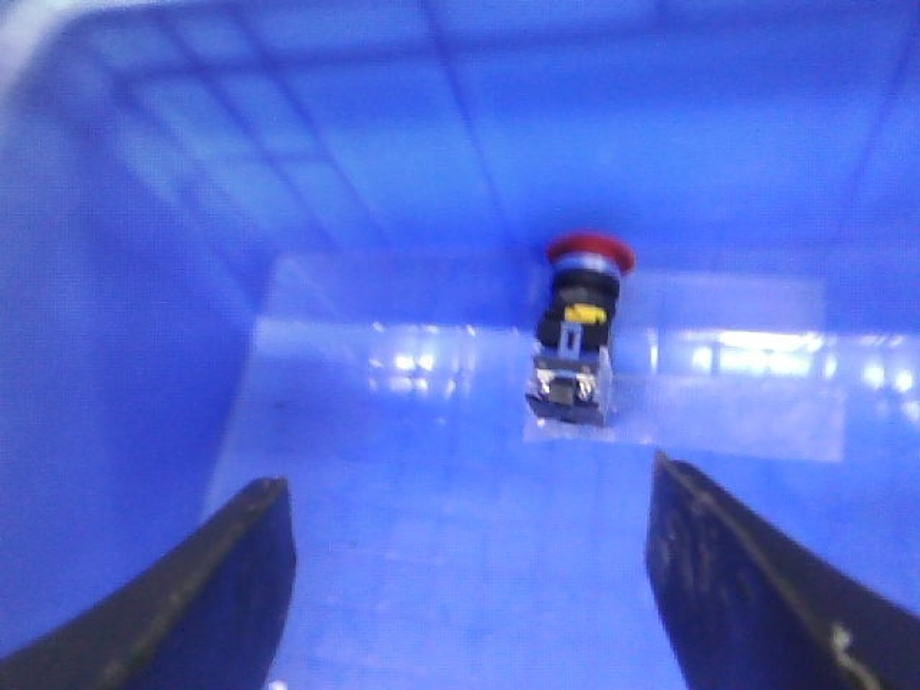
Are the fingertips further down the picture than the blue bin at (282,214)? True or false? True.
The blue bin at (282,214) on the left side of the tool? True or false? True.
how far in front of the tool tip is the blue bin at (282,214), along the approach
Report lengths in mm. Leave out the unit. 240
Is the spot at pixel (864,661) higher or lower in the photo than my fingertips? Lower.
